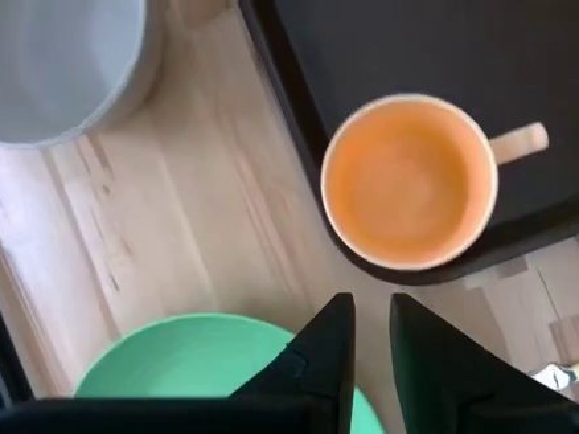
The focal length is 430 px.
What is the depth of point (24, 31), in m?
0.325
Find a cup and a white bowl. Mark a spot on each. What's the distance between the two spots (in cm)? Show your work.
Cup: pixel (413, 159), depth ≈ 28.7 cm
White bowl: pixel (35, 68), depth ≈ 32.7 cm
Difference across the image ≈ 29.5 cm
Depth difference = 32.7 − 28.7 = 4.0 cm
Total distance = √(difference across the image² + depth difference²) = √(29.5² + 4.0²) = 29.8 cm
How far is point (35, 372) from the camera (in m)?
0.353
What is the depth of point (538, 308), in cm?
29.7
